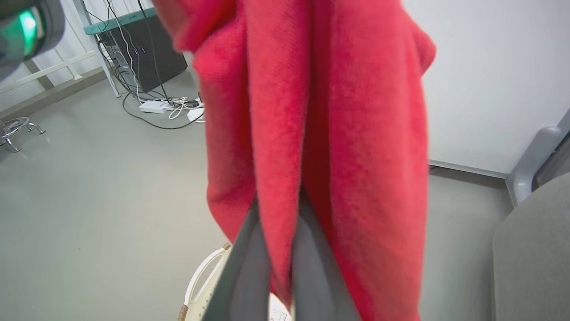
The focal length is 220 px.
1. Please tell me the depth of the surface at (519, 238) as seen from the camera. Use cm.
roughly 32.1 cm
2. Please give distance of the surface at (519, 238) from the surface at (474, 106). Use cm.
roughly 32.5 cm
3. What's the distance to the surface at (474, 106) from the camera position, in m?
roughly 0.506 m
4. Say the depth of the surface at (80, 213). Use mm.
roughly 821 mm
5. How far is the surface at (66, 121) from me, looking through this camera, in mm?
roughly 1525 mm
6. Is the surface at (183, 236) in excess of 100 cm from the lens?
no
